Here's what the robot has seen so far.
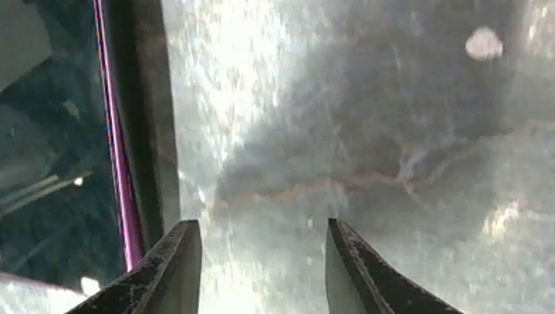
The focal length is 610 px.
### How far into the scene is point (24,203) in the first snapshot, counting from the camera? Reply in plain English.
It's about 16.9 centimeters away.

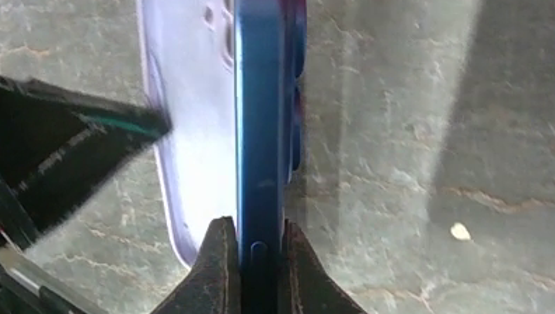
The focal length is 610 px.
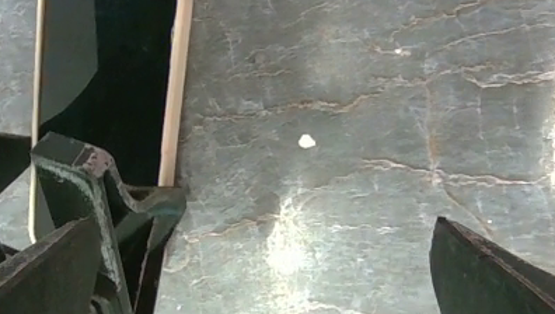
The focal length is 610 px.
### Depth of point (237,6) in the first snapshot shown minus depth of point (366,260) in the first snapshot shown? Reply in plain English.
by 2.3 centimeters

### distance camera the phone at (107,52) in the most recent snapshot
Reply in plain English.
Roughly 28.0 centimeters.

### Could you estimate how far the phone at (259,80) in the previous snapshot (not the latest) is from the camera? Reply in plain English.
Maybe 9.1 centimeters.

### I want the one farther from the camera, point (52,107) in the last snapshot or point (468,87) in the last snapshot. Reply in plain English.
Point (52,107) in the last snapshot lies farther out.

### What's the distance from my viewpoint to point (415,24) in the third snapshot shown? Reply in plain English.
That's 24.2 centimeters.

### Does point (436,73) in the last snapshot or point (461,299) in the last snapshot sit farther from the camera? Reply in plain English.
Looks like point (436,73) in the last snapshot.

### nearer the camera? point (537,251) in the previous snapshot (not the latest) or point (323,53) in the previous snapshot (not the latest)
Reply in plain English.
The nearer one is point (537,251) in the previous snapshot (not the latest).

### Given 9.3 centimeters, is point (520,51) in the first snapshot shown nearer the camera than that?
nope

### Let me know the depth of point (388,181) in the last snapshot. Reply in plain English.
It's roughly 25.8 centimeters from the lens.

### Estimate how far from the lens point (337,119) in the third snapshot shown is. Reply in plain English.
Approximately 26.0 centimeters.

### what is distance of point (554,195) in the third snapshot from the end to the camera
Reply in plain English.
That's 13.5 centimeters.

